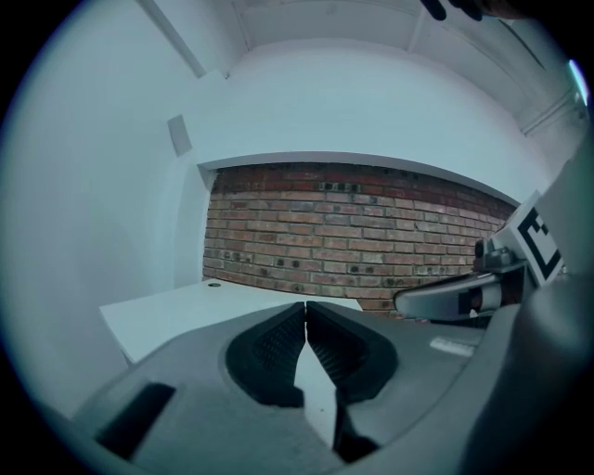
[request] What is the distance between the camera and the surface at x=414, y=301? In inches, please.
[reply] ~3.9 inches.
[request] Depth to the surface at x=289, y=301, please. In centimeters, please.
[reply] ~56.1 centimeters.
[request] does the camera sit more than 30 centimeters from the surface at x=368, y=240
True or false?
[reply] True.
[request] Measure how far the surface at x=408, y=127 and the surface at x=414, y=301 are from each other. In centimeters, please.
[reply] ~84.7 centimeters.
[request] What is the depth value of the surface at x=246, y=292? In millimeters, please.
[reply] ~602 millimeters.
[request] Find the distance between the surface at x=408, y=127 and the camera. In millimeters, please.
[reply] ~486 millimeters.
